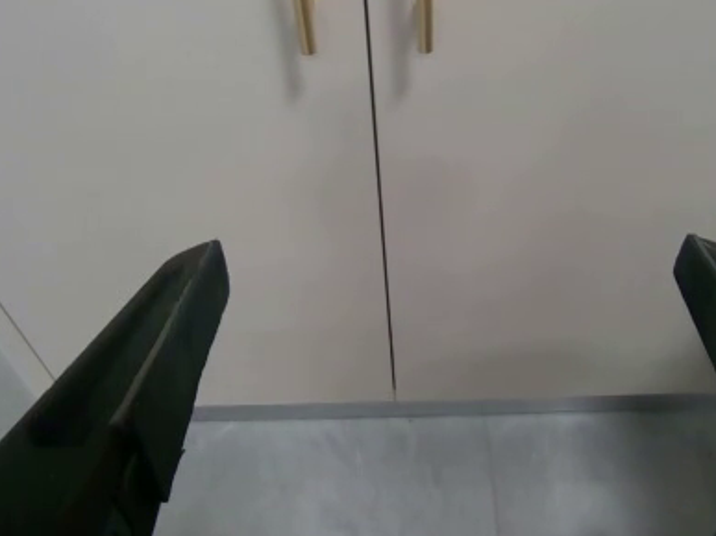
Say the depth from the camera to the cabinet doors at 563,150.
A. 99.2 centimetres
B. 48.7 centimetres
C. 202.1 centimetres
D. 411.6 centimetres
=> B. 48.7 centimetres
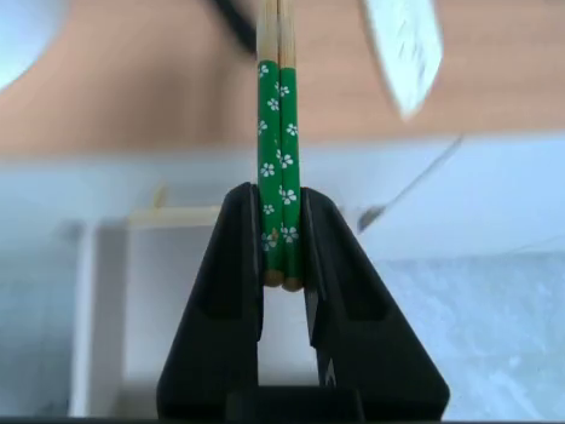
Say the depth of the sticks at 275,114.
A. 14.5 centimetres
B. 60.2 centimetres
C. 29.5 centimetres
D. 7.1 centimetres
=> A. 14.5 centimetres
